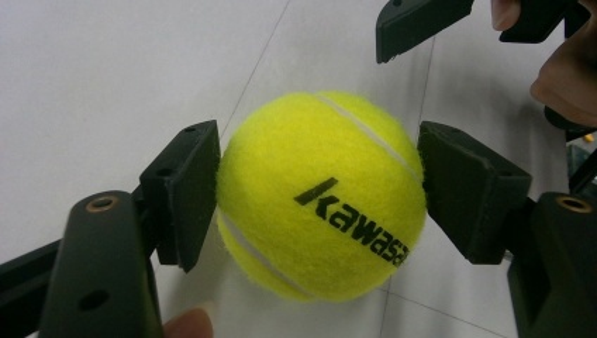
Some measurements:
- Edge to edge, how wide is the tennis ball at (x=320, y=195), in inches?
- Roughly 2.2 inches
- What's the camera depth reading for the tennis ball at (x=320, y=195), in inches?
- Roughly 2.8 inches
